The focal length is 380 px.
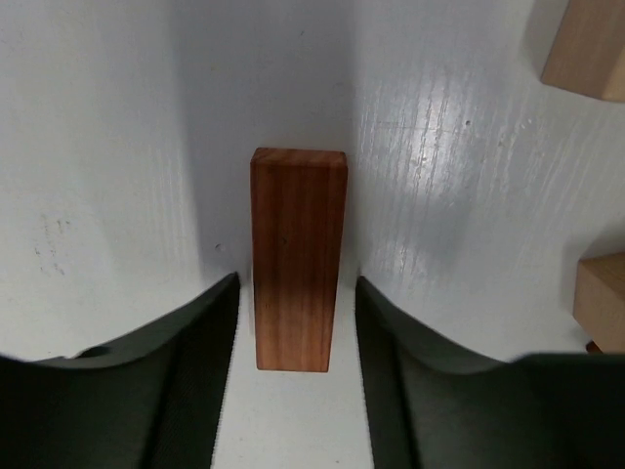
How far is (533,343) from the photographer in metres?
0.17

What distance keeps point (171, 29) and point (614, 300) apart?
0.537 feet

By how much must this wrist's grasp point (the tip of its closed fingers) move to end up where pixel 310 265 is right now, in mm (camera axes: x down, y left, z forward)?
(-8, -6, -20)

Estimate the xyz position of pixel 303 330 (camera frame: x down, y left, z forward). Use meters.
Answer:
(0.035, 0.003, 0.144)

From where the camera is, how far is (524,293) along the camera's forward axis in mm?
152

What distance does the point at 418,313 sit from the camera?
158 millimetres

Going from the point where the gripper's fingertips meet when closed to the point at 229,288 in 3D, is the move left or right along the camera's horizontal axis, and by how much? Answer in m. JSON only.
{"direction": "left", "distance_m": 0.021}

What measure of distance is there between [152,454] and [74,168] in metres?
0.10

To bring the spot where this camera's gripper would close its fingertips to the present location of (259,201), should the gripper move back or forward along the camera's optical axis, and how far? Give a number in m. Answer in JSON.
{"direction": "back", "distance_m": 0.032}

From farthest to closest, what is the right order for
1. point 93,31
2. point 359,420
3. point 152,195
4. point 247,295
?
point 359,420 → point 247,295 → point 152,195 → point 93,31

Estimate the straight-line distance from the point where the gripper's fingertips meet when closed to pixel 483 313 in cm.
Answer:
7.9

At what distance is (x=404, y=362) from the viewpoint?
2.76 inches

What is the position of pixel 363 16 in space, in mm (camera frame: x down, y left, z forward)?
(-61, -15, 105)

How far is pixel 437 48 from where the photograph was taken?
109 mm

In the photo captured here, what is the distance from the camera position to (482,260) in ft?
0.47

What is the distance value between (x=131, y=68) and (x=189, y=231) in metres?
0.06

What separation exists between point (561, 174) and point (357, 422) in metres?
0.15

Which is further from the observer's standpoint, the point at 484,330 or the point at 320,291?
the point at 484,330

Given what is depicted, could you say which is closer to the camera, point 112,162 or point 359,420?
point 112,162

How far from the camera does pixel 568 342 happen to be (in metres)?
0.17

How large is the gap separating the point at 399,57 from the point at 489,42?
2.5 centimetres

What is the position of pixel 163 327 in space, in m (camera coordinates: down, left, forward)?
(0.022, 0.035, 0.091)

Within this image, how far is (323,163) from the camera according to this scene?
11.3cm

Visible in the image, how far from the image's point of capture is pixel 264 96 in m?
0.12

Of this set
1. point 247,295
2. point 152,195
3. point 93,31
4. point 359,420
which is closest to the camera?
point 93,31

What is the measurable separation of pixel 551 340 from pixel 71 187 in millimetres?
201

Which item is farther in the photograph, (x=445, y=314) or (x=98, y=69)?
(x=445, y=314)
